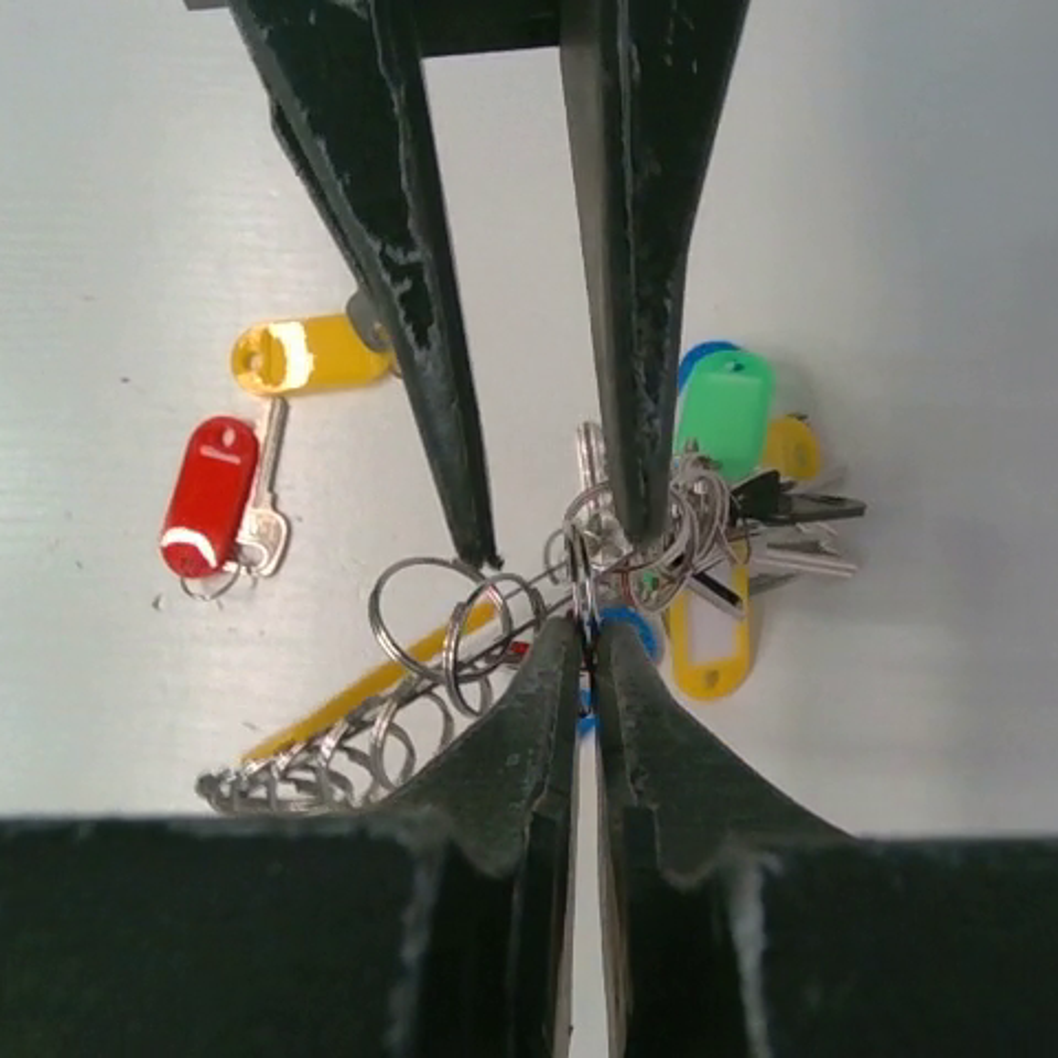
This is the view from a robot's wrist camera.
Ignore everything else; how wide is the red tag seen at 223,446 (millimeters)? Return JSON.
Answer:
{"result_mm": 22}
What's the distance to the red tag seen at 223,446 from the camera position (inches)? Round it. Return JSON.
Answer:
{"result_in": 11}
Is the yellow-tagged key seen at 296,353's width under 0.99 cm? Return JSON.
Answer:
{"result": false}
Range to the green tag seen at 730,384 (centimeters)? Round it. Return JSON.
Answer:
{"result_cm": 26}
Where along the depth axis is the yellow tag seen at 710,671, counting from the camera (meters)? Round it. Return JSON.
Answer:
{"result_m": 0.27}
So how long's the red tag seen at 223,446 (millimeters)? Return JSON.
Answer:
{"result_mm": 48}
